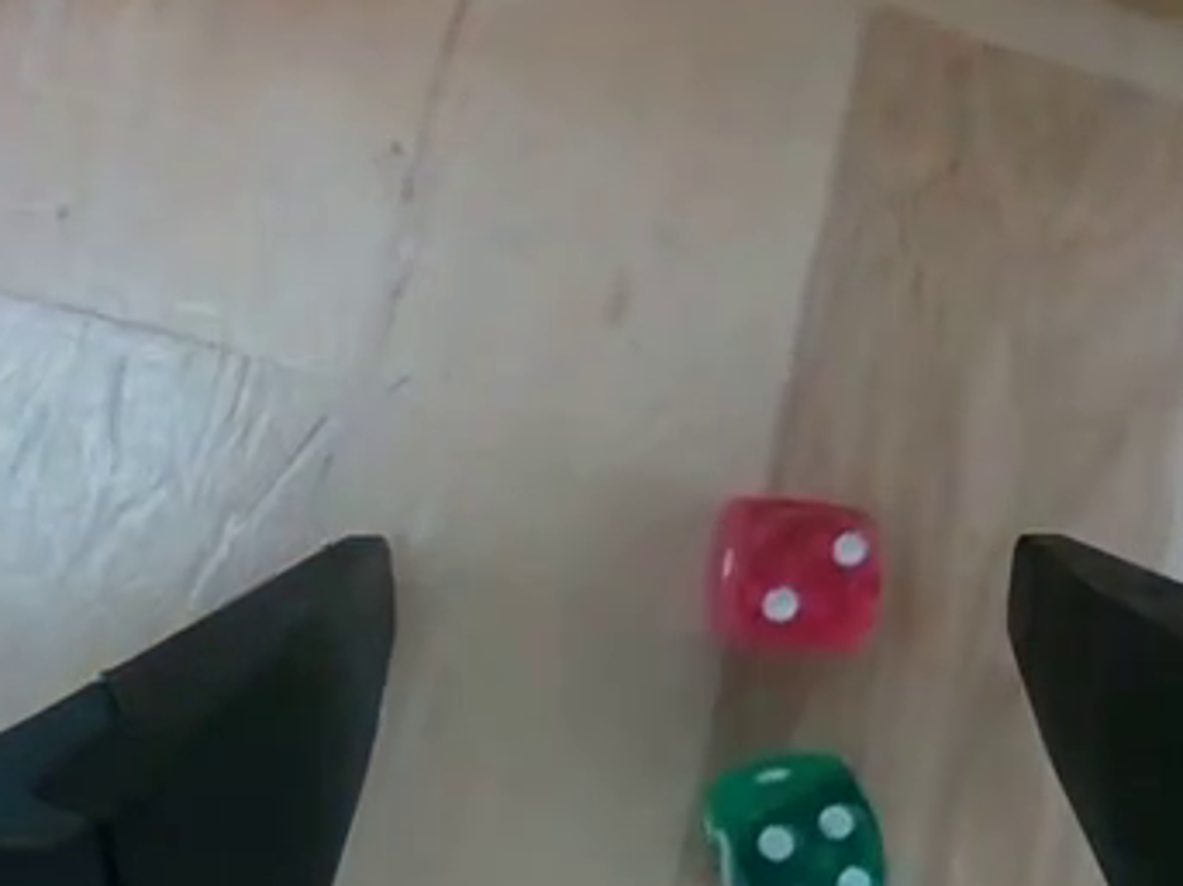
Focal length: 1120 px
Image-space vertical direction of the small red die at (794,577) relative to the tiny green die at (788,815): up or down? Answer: up
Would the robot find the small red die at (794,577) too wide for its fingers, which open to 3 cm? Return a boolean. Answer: false
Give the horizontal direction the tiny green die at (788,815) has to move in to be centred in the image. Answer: left
